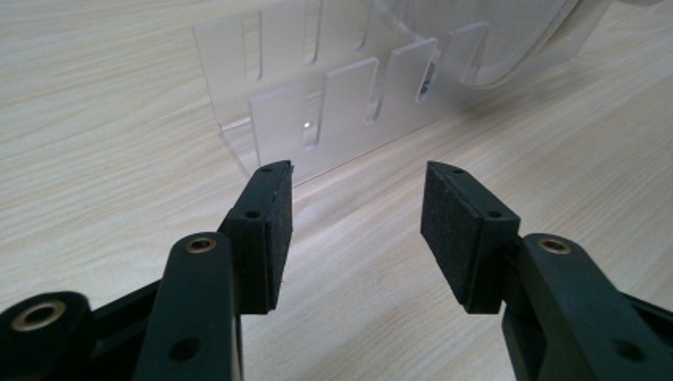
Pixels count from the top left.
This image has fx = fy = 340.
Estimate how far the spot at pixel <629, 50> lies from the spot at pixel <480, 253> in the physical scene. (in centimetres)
37.2
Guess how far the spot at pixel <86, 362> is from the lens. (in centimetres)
5.7
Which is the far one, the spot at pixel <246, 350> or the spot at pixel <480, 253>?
spot at pixel <246, 350>
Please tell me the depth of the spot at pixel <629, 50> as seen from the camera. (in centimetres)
32.0
